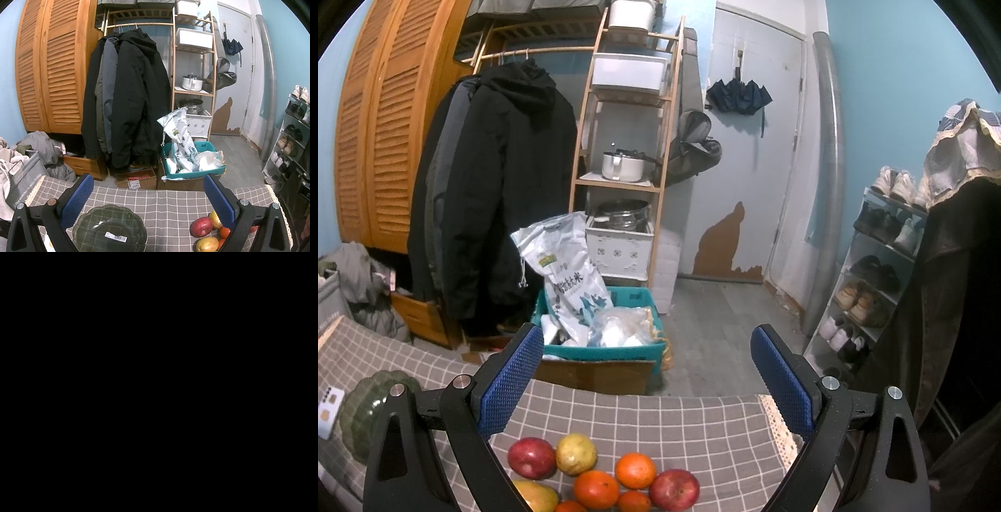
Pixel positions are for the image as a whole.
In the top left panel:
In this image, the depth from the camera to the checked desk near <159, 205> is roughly 0.42 metres.
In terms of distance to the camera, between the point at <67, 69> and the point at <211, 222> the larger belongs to the point at <67, 69>.
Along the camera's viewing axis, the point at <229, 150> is 1.45 metres out.
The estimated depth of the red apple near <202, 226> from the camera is 0.30 metres.
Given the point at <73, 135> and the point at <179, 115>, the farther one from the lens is the point at <73, 135>.
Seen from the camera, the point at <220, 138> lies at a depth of 1.73 metres.
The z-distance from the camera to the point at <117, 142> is 0.64 metres.
